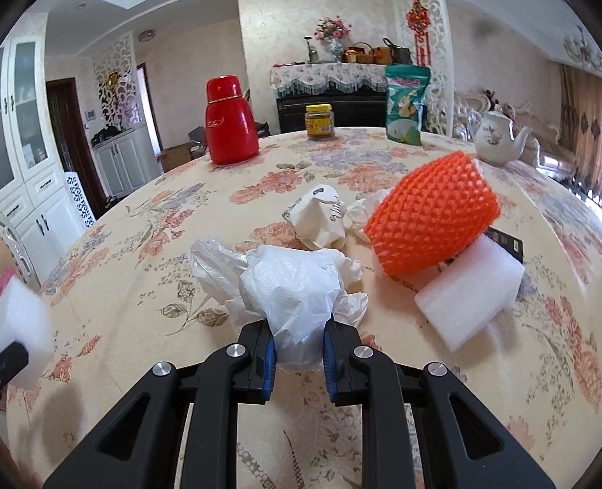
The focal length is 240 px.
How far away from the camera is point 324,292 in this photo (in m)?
0.105

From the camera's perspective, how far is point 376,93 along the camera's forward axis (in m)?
2.047

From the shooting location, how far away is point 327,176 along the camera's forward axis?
1.427ft

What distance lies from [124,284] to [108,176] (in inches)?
135.24

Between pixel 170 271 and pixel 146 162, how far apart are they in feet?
10.449

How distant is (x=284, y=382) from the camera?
14.4 centimetres

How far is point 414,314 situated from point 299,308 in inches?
5.03

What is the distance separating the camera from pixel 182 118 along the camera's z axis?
3325 millimetres

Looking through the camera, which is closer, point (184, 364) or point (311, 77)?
point (184, 364)

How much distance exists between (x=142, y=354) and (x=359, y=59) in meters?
2.737

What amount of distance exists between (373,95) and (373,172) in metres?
2.214

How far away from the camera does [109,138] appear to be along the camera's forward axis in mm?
2224

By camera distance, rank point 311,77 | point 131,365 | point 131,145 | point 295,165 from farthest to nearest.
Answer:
1. point 131,145
2. point 311,77
3. point 295,165
4. point 131,365

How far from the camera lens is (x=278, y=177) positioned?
0.452m

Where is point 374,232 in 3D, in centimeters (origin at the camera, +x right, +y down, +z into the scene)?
(5.8, -0.9, 18.4)

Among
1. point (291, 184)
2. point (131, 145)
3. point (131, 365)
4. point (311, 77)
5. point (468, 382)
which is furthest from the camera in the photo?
point (131, 145)

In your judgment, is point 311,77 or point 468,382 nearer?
point 468,382

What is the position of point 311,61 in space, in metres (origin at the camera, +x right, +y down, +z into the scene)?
(0.111, -1.959, 2.037)

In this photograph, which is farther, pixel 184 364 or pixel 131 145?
pixel 131 145

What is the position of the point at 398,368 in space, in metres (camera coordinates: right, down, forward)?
(0.033, 0.042, 0.069)

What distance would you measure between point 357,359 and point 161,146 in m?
4.664

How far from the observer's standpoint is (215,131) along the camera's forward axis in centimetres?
53.8

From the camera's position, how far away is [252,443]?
10.8 cm
